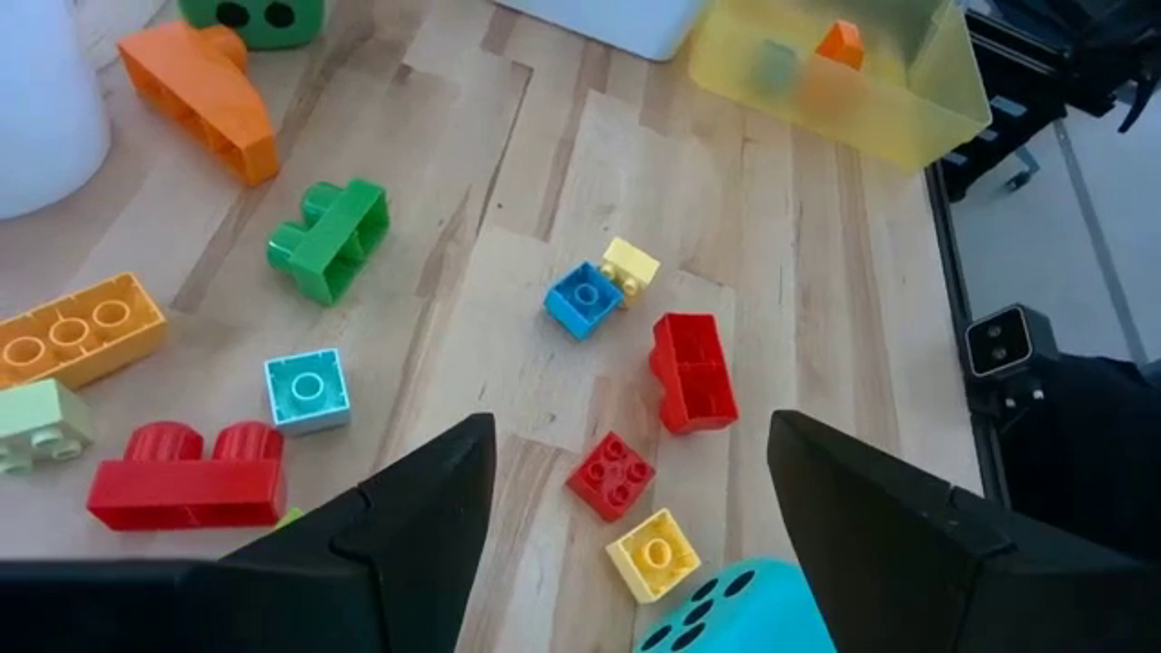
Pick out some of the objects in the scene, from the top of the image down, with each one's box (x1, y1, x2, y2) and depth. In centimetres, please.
- yellow plastic bin: [689, 0, 990, 169]; 57.6 cm
- white plastic container: [0, 0, 111, 219]; 27.5 cm
- orange toy block: [816, 20, 863, 71]; 47.6 cm
- orange toy block: [118, 22, 279, 187]; 31.6 cm
- green toy block: [267, 178, 390, 305]; 29.9 cm
- yellow toy block: [599, 238, 660, 307]; 34.3 cm
- blue toy block: [544, 261, 624, 339]; 34.7 cm
- yellow toy block: [0, 274, 167, 390]; 25.8 cm
- red toy block: [649, 314, 738, 435]; 33.4 cm
- blue toy block: [265, 348, 350, 435]; 27.1 cm
- green toy block: [0, 379, 93, 475]; 22.5 cm
- red toy block: [87, 421, 285, 531]; 22.7 cm
- red toy block: [566, 432, 655, 522]; 30.0 cm
- yellow toy block: [606, 508, 700, 604]; 29.0 cm
- blue toy block: [635, 559, 834, 653]; 23.2 cm

